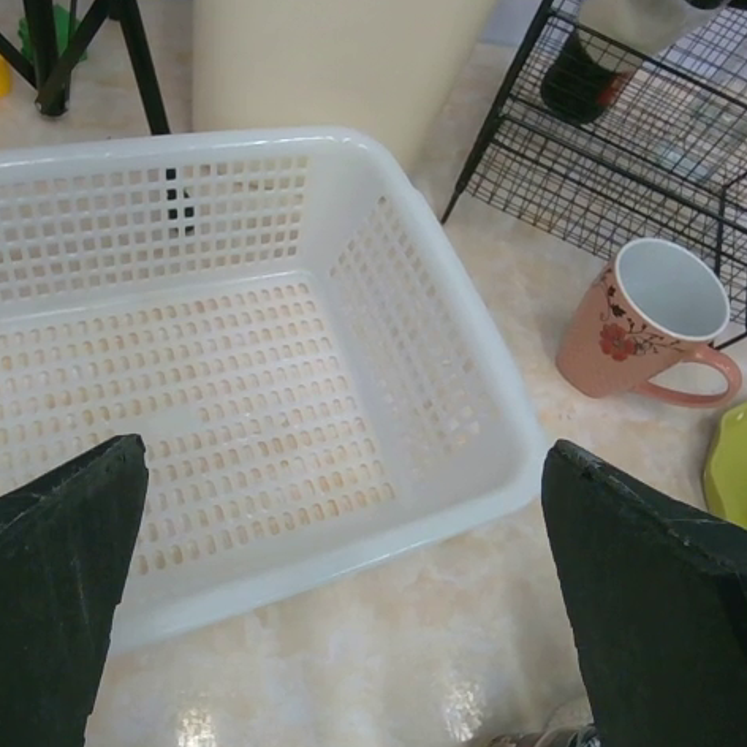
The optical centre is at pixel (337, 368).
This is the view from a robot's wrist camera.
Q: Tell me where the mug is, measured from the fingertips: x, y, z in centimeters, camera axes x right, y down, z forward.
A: [18.2, -4.9, 27.4]
